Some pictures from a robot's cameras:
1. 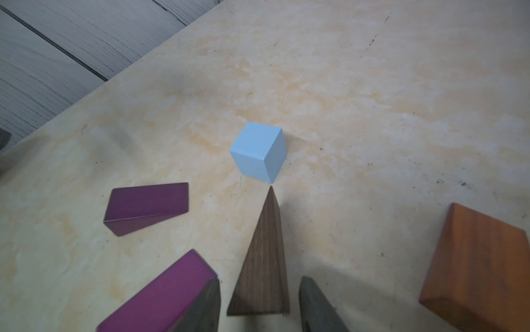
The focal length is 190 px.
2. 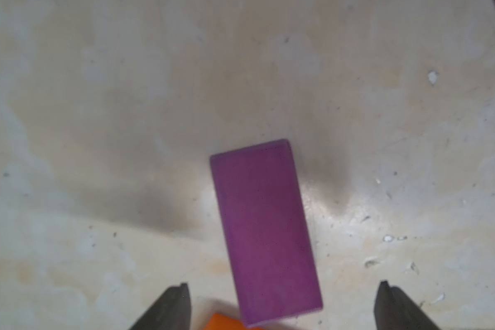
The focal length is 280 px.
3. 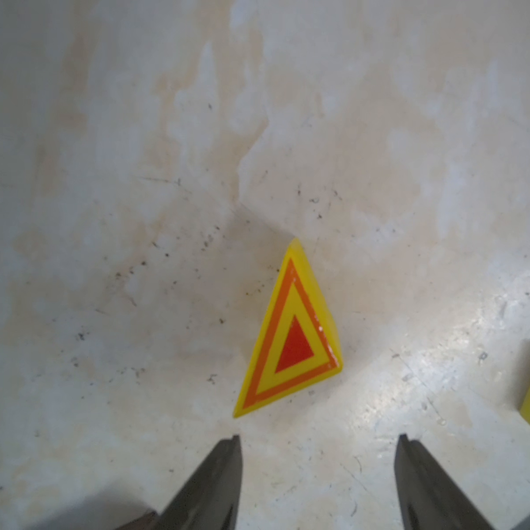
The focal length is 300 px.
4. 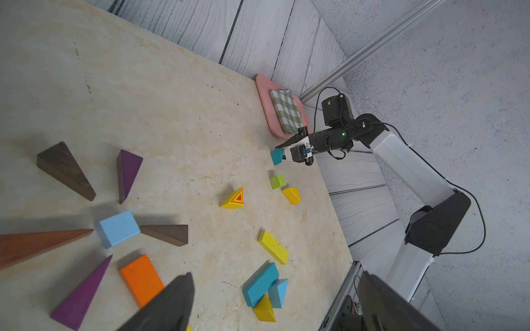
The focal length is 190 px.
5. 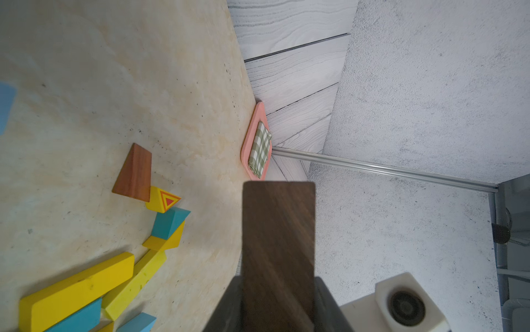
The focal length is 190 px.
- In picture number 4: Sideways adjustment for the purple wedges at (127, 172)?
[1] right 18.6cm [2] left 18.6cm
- 2
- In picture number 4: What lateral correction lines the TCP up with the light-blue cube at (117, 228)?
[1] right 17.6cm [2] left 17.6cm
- 2
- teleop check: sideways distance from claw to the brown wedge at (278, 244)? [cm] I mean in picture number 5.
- Right 0.3cm.
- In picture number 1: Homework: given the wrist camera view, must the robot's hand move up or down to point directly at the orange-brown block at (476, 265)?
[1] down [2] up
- 2
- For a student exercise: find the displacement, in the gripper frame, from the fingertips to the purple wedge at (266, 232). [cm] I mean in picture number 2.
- Left 0.3cm, then up 1.9cm, then forward 0.9cm.
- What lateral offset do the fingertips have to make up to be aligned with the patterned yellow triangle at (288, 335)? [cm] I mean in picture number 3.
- Left 0.6cm.
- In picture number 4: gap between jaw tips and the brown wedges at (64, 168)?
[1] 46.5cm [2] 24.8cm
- 2
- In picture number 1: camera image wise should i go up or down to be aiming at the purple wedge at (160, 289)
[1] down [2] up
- 1
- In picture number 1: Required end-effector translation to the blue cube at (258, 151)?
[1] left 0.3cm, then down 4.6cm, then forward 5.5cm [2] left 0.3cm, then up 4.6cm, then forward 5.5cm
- 2
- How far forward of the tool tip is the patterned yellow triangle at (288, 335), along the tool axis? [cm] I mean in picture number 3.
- 0.7cm.
